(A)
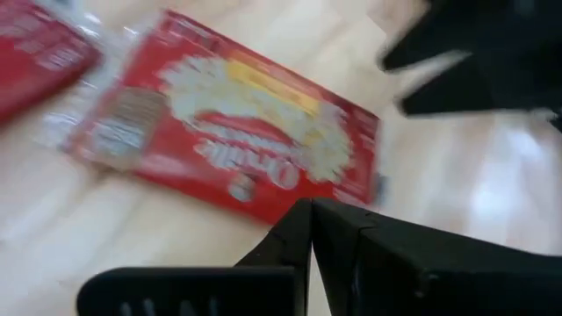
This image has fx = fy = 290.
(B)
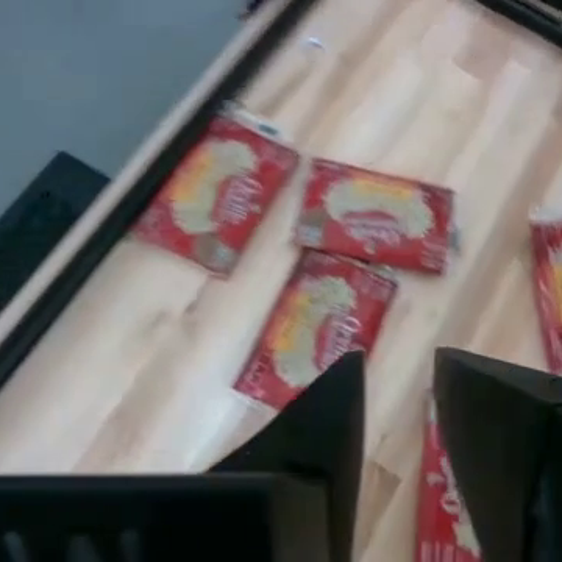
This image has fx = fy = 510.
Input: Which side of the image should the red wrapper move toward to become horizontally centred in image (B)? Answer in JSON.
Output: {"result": "left"}
